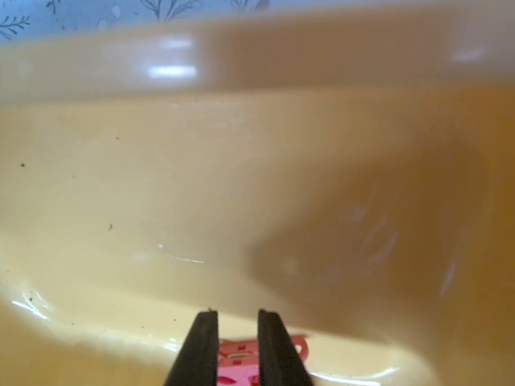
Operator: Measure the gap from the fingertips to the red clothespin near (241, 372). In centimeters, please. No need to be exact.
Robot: 4cm
